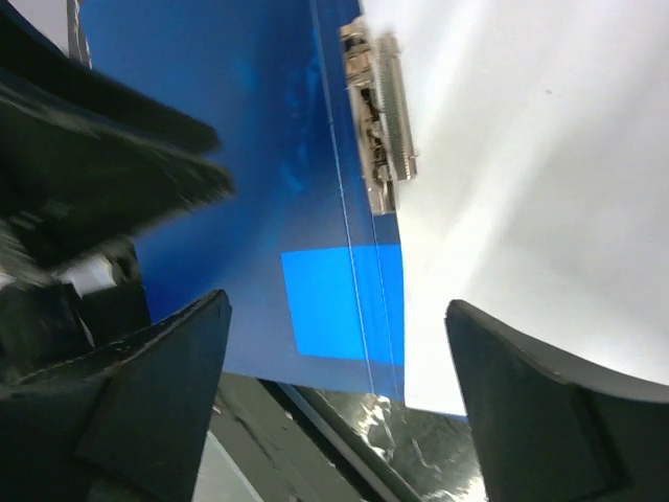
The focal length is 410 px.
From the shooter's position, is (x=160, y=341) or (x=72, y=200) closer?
(x=160, y=341)

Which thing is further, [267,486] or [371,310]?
[267,486]

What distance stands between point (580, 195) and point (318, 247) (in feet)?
0.489

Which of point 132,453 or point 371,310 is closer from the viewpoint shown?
point 132,453

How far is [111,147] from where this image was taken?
0.143 meters

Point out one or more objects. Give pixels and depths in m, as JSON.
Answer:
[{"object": "folder", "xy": [240, 158], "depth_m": 0.291}, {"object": "files", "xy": [533, 158], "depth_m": 0.162}, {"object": "clip", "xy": [378, 115], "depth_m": 0.203}]

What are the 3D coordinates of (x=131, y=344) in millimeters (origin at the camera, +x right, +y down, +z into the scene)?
(-49, 21, 95)

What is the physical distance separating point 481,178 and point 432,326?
0.253ft

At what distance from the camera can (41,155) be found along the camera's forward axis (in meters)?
0.136

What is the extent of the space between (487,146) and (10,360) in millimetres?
367

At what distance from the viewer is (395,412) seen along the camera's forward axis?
0.249 m

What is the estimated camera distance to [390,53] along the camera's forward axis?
194 millimetres

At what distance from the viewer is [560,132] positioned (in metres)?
0.154

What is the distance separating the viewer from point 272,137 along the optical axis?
0.265 meters

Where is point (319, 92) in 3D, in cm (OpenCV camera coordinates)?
(-1.1, -9.2, 23.1)

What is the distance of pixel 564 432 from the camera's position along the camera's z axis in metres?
0.071

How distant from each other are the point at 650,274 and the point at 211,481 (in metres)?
0.463

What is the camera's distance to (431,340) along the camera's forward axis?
0.209 m
